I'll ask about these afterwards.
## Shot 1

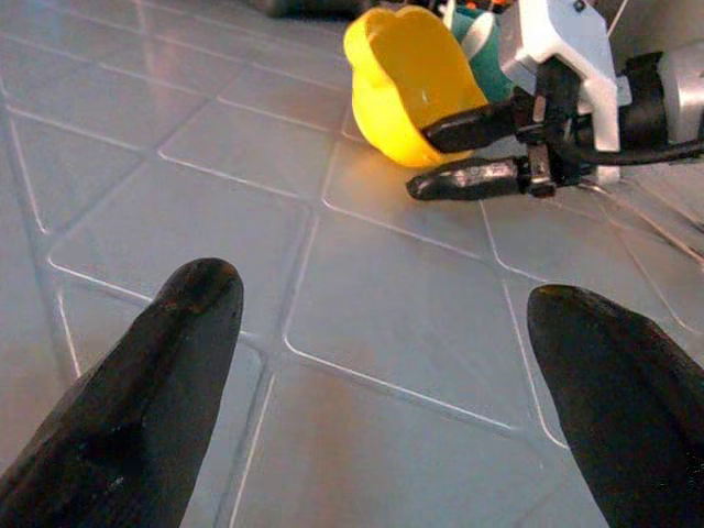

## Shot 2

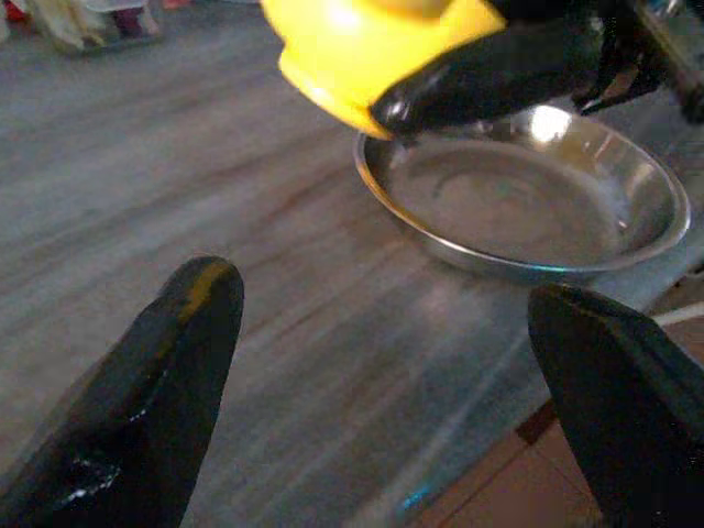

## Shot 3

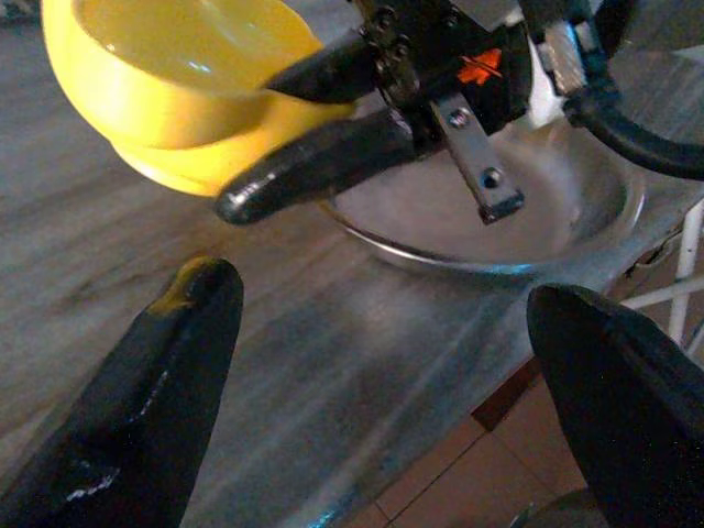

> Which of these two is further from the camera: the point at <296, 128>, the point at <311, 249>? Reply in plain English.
The point at <311, 249>, it's more distant.
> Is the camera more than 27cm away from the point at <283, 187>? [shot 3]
nope
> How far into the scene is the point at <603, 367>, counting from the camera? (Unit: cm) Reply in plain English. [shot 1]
It's roughly 7.5cm from the lens.
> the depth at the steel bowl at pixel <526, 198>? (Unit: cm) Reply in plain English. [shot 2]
About 24.0cm.
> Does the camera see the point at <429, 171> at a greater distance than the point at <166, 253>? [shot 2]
yep
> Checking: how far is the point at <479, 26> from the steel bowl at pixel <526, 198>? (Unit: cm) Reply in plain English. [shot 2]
roughly 13.4cm
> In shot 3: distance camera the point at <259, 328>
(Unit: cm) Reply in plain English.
16.4cm, roughly.
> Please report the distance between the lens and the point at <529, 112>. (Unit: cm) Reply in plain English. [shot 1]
The camera is 23.2cm from the point at <529, 112>.
